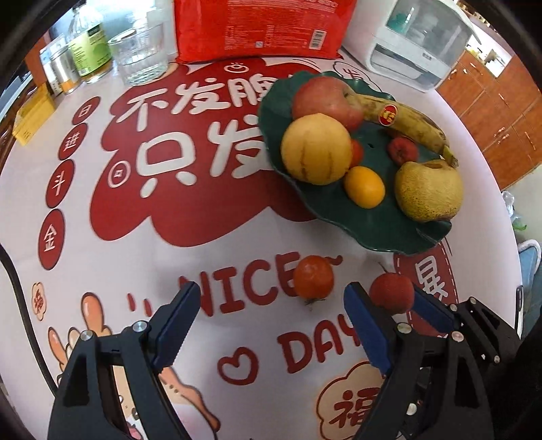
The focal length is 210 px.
The surface at [311, 192] from the surface at [175, 292], distance (inches)? Answer in JSON.
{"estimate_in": 4.7}

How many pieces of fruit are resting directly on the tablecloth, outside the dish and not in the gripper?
One

So how far away from us is the dark green leaf-shaped plate located at [369, 233] in this picture (inches)? Answer in JSON.
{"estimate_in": 5.7}

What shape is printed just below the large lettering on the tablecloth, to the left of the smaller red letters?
A red heart outline

Does the surface at [207, 168] lie farther from the camera than the surface at [223, 272]? Answer in JSON.
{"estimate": true}

The dark green leaf-shaped plate located at [369, 233] and the surface at [207, 168]: distance (inches)? Answer in JSON.
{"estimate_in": 5.5}

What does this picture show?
A black gripper holds a small red fruit above a table with a printed cloth, near a dark green dish of assorted fruit.

